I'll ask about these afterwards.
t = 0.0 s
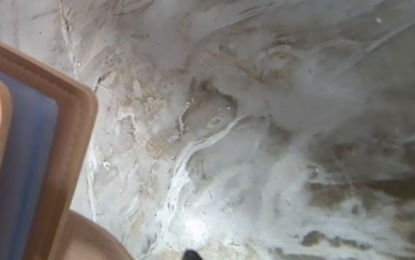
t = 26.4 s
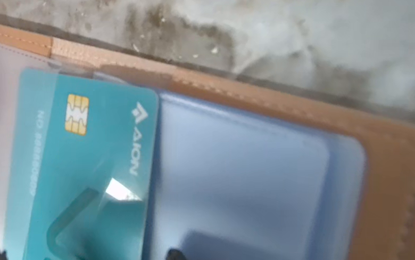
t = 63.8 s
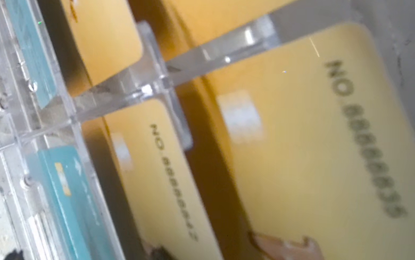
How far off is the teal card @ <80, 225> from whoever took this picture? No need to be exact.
Approximately 0.12 m
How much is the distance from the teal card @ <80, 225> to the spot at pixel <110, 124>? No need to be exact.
Approximately 0.04 m
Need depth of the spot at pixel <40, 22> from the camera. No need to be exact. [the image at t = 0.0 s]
Approximately 0.33 m
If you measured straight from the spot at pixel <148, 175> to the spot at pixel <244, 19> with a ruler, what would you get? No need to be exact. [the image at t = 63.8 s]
Approximately 0.04 m
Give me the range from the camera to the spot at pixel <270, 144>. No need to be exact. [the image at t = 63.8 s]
Approximately 0.08 m
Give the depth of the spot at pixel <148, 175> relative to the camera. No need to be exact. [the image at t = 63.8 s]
Approximately 0.09 m
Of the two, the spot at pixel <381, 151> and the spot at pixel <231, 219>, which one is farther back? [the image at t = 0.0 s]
The spot at pixel <231, 219>
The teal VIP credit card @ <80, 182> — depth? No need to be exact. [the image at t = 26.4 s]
Approximately 0.11 m
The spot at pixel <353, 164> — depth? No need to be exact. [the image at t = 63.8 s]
Approximately 0.07 m
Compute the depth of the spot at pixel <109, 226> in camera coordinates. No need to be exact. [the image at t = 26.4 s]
Approximately 0.11 m
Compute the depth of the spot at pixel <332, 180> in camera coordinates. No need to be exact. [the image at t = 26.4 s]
Approximately 0.09 m
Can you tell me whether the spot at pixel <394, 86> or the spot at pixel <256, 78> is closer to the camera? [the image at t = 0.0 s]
The spot at pixel <394, 86>
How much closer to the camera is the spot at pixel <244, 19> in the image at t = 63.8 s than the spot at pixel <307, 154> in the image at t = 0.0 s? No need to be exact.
0.12 m
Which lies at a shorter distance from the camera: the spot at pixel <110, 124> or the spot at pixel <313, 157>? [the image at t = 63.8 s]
The spot at pixel <313, 157>
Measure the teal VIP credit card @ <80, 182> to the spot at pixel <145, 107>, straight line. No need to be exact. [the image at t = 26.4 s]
Approximately 0.03 m
